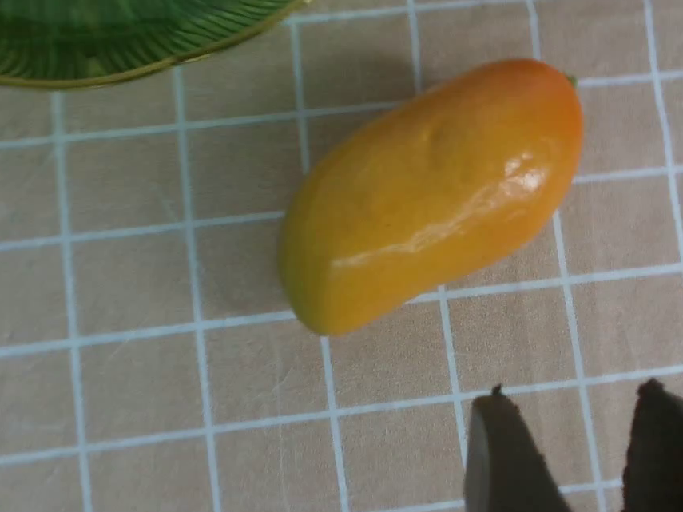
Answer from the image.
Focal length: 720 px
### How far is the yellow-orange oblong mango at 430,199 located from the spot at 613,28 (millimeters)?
132

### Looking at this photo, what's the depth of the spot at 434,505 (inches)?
10.9

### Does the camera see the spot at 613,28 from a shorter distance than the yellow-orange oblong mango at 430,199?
No.

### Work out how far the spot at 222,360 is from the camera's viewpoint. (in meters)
0.278

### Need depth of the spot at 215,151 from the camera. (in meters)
0.289

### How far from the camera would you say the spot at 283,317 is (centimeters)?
28.2

